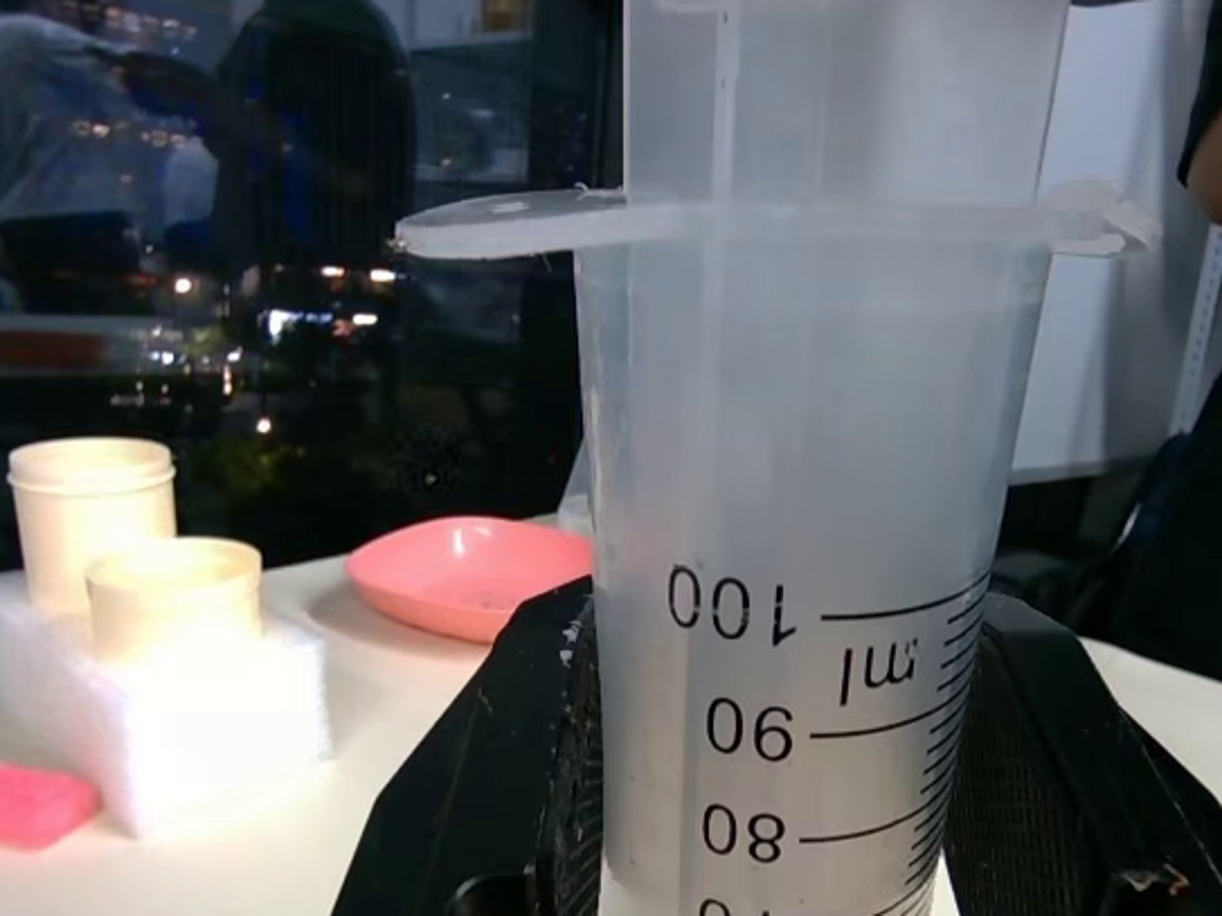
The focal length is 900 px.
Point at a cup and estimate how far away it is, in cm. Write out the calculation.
Location: (95, 496)
Endpoints: (21, 532), (173, 511)
Apparent size = sqrt((173 - 21)^2 + (532 - 511)^2) = 153 px
Real size ≈ 5.9 cm
Distance from the camera = focal length * real size / apparent size = 900 * 5.9 / 153 = 34.7 cm
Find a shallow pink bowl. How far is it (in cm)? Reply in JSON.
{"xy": [448, 577], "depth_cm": 55.5}
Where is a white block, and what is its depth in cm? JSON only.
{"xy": [178, 739], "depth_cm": 31.5}
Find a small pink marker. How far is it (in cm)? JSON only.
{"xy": [10, 806], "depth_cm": 31.4}
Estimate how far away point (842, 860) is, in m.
0.073
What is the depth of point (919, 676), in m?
0.069
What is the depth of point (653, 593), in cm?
6.9
